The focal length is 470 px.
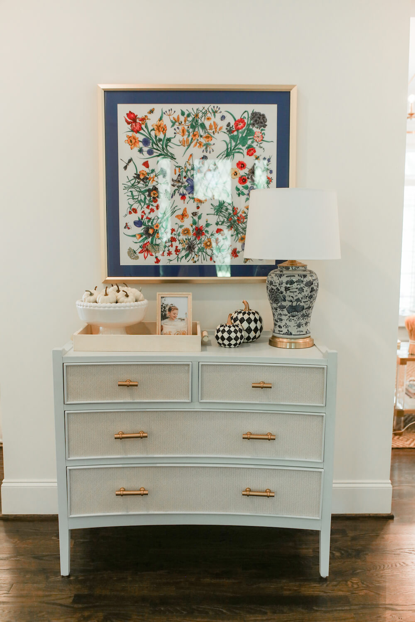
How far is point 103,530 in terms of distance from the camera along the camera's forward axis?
2.14 meters

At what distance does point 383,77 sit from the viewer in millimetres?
2064

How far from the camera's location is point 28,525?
85.7 inches

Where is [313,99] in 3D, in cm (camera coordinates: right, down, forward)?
(47, -93, 208)

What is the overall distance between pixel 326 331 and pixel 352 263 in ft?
1.11

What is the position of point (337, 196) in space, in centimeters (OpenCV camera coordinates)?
(56, -50, 205)

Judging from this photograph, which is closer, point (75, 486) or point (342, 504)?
point (75, 486)

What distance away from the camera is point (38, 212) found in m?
2.13

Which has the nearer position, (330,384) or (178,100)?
(330,384)

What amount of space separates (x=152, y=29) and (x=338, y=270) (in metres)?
1.34

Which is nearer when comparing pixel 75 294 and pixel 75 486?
pixel 75 486

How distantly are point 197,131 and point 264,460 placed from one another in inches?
55.6

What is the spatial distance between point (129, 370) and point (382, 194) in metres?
1.36

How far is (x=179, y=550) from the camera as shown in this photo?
1980 mm

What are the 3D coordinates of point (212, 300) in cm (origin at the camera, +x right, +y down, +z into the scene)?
(2, -5, 219)

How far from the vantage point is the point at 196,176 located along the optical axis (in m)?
2.10

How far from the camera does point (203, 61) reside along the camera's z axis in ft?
6.72

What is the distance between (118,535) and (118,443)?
58 cm

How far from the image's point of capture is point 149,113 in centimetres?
206

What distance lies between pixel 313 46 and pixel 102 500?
2.08m

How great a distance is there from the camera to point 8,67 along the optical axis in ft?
6.72
